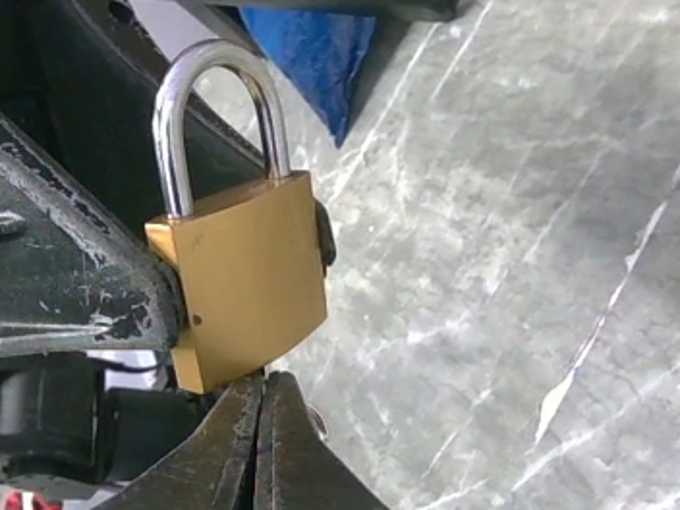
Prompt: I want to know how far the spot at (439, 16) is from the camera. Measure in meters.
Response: 0.349 meters.

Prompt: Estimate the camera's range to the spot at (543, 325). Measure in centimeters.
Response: 26.9 centimeters.

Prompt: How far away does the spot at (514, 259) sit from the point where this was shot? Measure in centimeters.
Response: 28.8 centimeters.

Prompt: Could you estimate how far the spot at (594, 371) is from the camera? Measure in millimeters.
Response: 246 millimeters.

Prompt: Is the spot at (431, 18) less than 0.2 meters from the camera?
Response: No.

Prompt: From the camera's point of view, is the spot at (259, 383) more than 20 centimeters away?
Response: No.

